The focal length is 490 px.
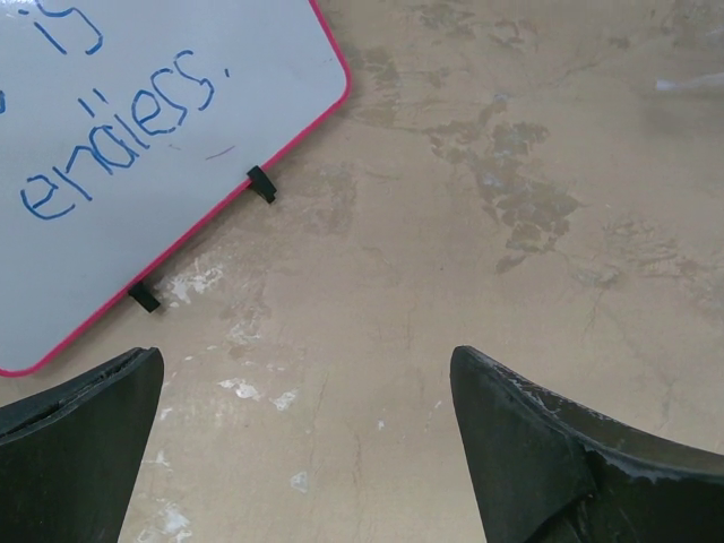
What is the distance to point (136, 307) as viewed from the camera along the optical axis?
44.4 cm

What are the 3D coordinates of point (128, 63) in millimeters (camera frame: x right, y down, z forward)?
(-183, -163, 368)

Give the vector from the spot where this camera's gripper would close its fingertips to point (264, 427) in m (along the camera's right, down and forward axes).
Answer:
(-0.069, 0.111, 0.276)

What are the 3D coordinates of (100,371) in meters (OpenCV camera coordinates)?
(-0.063, 0.024, 0.111)

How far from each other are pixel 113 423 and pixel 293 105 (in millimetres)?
399

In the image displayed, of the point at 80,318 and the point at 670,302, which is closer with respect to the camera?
the point at 80,318

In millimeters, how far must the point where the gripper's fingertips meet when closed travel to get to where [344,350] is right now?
304

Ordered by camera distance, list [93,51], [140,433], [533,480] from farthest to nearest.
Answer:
[93,51], [140,433], [533,480]

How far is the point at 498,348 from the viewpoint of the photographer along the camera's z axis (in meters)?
0.46

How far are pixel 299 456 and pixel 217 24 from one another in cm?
37.3

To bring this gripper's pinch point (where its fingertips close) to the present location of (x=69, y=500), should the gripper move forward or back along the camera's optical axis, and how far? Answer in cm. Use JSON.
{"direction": "back", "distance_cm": 5.6}

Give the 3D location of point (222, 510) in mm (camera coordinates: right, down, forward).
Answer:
(-119, 203, 401)

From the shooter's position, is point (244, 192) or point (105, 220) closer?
point (105, 220)

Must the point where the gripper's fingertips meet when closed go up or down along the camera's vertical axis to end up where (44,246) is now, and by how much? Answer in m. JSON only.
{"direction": "up", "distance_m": 0.047}

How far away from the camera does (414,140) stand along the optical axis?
0.52 meters

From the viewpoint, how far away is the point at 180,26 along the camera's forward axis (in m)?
0.38

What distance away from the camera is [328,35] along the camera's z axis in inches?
17.97

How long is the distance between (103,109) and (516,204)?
0.39m

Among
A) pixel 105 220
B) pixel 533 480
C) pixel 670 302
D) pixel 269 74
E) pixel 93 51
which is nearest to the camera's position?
pixel 533 480

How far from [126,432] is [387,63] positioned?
0.51 m

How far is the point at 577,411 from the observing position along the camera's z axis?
97 millimetres

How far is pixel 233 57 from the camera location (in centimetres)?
41.3

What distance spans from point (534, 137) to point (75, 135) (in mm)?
436

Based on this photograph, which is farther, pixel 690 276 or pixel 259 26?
pixel 690 276

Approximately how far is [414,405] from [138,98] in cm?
34.9

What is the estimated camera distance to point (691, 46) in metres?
0.57

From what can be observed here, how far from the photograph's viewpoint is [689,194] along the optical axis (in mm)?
517
